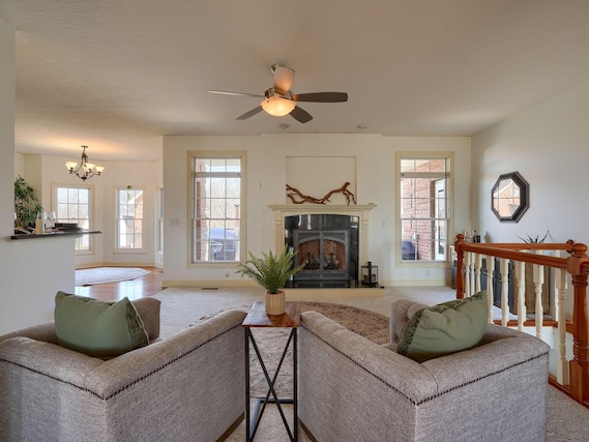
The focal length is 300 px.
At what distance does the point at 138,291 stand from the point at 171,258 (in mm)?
736

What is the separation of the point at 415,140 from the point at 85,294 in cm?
612

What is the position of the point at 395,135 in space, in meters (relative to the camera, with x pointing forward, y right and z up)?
(5.31, 1.81, 1.53)

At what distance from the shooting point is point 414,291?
495 cm

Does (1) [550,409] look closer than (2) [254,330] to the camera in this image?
Yes

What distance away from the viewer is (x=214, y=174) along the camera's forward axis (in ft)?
17.9

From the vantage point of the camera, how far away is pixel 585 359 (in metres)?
1.83

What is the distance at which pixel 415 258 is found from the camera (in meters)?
5.47

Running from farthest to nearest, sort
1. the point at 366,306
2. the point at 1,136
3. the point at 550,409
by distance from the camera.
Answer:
1. the point at 366,306
2. the point at 1,136
3. the point at 550,409

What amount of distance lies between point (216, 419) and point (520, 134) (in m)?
5.01

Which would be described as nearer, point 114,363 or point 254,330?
point 114,363

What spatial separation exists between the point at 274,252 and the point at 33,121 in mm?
4237

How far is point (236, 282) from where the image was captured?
5.29 meters

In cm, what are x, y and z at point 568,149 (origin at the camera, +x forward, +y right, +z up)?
(350, 325, 84)

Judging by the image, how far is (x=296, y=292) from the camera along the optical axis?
4.66m

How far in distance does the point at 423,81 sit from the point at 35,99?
15.4 ft

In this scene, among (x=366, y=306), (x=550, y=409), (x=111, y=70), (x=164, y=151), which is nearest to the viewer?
(x=550, y=409)

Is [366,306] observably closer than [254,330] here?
No

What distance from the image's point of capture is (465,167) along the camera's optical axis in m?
5.37

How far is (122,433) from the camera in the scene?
101 cm

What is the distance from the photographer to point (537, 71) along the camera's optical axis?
3.03 meters

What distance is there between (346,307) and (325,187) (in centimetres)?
215

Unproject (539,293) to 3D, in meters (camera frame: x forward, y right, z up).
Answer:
(2.21, 1.83, -0.54)
